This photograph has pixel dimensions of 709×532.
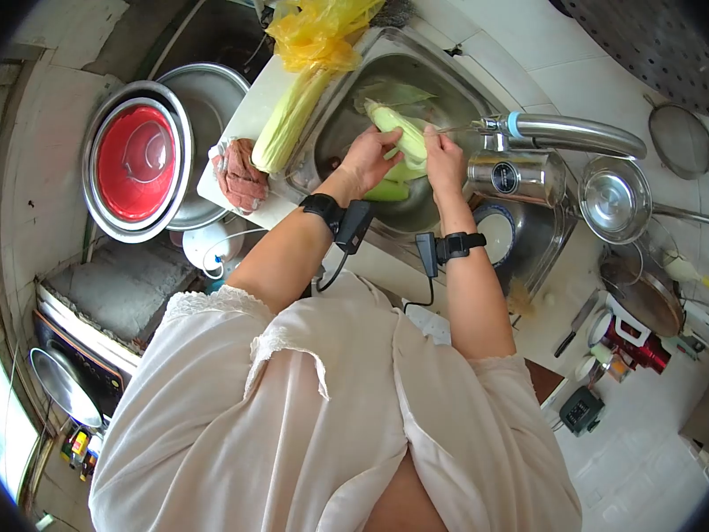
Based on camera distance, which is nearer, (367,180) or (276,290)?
(276,290)

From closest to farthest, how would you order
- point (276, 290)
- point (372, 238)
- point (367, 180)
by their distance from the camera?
point (276, 290) < point (367, 180) < point (372, 238)

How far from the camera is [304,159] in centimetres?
43.9

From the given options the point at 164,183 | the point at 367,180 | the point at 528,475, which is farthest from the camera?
the point at 164,183

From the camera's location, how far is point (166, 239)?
3.587 ft

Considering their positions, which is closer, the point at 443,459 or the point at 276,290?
the point at 443,459

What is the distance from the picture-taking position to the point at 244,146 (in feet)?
1.212

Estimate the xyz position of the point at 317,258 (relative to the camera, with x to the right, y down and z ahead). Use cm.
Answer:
(-4.7, -0.9, 35.3)

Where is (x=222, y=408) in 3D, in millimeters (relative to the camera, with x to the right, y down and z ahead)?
(-85, 91, 141)

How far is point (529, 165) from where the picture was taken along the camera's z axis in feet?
0.746

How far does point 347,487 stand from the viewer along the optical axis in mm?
115

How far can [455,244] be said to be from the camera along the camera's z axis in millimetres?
374

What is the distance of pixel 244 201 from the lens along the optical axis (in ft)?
1.267

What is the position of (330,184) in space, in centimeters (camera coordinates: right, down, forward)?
(-3.4, -11.7, 37.8)

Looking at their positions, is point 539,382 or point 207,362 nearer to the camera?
point 207,362

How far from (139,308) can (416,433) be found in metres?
0.924

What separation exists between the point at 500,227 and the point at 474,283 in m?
0.414

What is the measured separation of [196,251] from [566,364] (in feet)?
5.262

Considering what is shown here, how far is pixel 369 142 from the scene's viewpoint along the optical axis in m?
0.390

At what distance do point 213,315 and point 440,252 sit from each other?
1.055ft

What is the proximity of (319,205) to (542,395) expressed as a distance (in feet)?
4.324

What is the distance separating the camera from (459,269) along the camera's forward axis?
0.369 meters

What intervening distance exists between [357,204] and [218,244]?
2.442 ft
